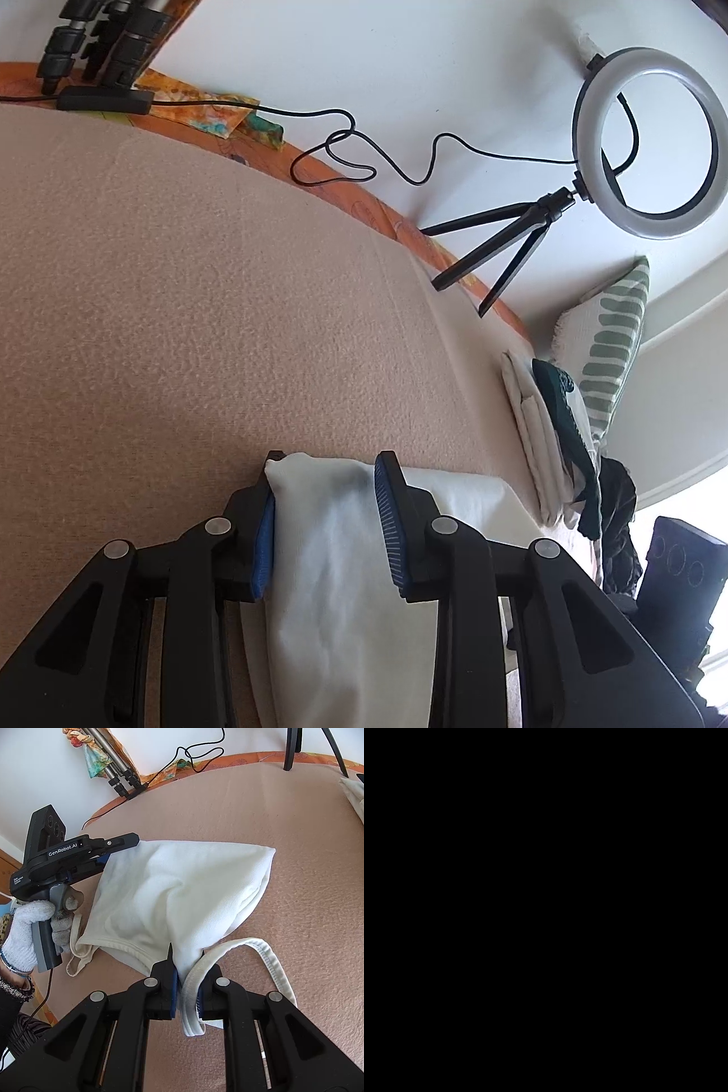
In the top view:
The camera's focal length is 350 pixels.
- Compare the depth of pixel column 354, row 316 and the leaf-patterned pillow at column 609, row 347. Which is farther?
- the leaf-patterned pillow at column 609, row 347
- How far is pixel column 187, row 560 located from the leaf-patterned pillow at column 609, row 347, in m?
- 0.945 m
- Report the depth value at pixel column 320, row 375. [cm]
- 16.2 cm
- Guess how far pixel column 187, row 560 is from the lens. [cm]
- 5.9 cm
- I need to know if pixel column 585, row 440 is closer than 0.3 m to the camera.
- no
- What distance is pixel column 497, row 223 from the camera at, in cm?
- 47.5 cm
